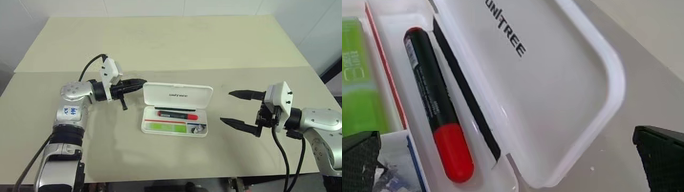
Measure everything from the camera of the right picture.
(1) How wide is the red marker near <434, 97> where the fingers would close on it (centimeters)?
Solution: ~1.7 cm
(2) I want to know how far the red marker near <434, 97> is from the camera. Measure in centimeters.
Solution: ~24.7 cm
